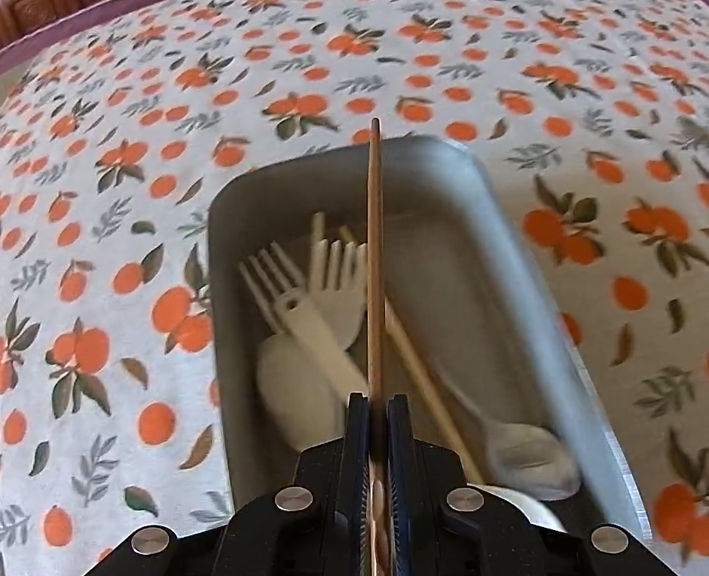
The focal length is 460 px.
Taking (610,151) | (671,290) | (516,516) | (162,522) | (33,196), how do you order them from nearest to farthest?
(516,516) < (162,522) < (671,290) < (610,151) < (33,196)

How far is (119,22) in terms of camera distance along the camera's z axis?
498mm

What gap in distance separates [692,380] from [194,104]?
39.1 centimetres

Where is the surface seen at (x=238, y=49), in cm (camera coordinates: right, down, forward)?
(-11.2, -22.5, 38.8)

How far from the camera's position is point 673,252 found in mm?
224

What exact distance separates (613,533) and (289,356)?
0.500 ft

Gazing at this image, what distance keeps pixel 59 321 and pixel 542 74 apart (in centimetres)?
39.2

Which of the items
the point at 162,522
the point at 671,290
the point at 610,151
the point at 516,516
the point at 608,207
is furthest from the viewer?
the point at 610,151

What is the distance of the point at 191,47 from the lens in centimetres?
40.7

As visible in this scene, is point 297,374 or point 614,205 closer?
point 297,374

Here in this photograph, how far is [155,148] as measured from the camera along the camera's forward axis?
316mm

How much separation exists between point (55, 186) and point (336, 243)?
257 mm

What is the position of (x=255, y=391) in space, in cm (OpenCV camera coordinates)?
(-4.2, 4.3, 18.9)

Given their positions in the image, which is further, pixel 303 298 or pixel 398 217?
pixel 398 217

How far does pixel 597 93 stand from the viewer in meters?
0.309

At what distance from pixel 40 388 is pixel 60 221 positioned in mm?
131

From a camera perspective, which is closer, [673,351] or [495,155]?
[673,351]

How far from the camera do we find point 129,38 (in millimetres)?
454

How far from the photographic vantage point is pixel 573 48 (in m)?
0.350

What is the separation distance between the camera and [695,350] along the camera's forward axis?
0.191 m

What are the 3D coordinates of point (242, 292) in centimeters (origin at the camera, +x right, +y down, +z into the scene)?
(-5.2, 0.2, 21.2)

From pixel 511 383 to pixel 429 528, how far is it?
0.438 feet

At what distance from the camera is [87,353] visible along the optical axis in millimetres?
225
